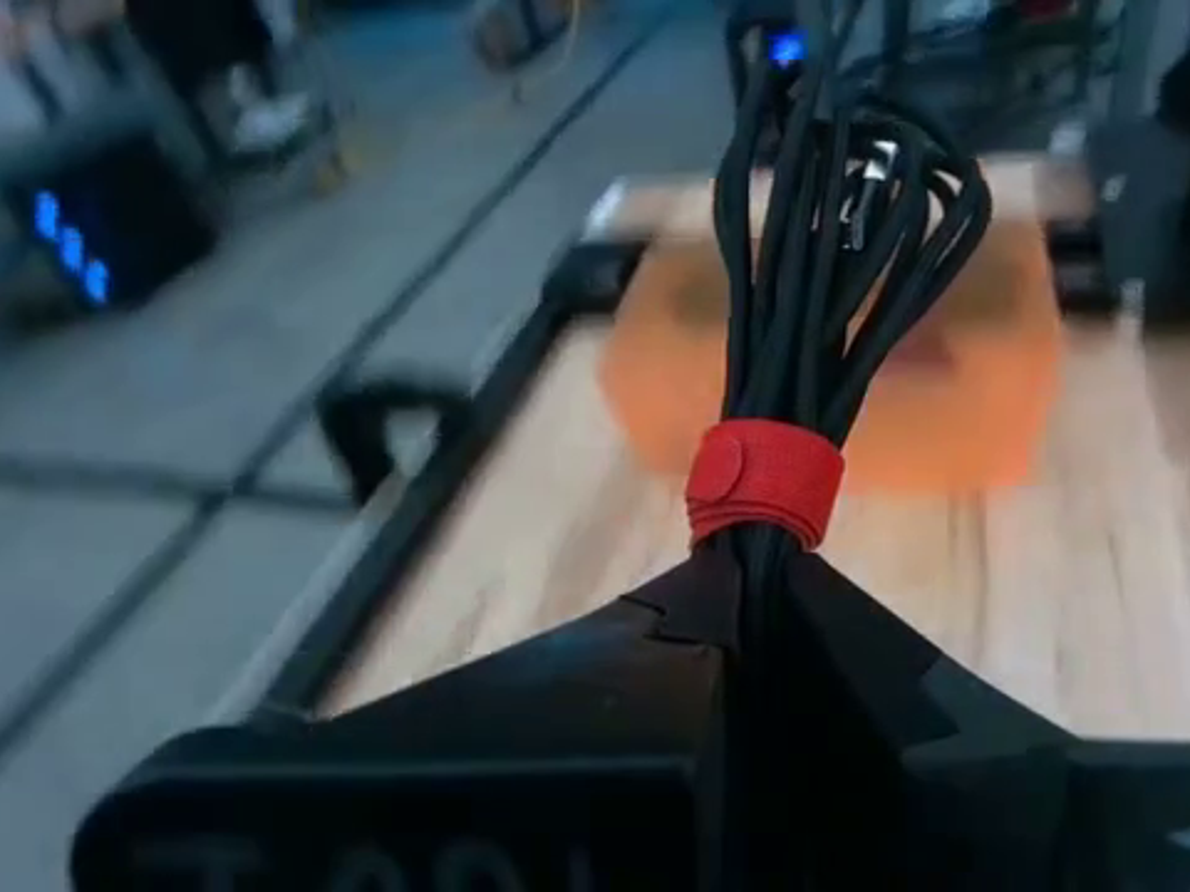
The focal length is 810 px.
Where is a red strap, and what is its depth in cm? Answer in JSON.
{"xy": [764, 469], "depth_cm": 10.3}
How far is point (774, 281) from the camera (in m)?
0.119
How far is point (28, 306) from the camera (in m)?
2.901
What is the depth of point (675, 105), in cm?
300.4
